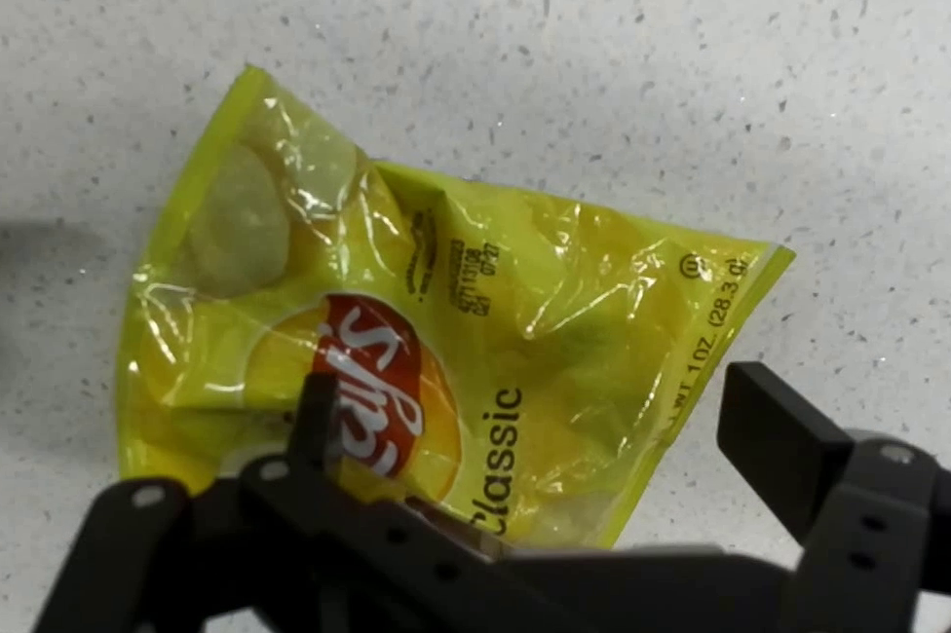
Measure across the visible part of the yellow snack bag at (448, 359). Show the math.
True size ≈ 14.7 cm
Opposite edges: (144, 256), (674, 436)
Size in pixels = √((674 - 144)² + (436 - 256)²) = 560 px
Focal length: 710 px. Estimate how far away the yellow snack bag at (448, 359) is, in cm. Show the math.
Depth = focal length × true size / size in pixels = 710 × 14.7 / 560 = 18.6 cm
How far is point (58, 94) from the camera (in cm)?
18.7
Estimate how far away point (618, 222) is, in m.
0.186
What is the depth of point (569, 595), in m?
0.087
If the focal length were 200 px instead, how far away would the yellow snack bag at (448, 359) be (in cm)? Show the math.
Depth = focal length × true size / size in pixels = 200 × 14.7 / 560 = 5.2 cm
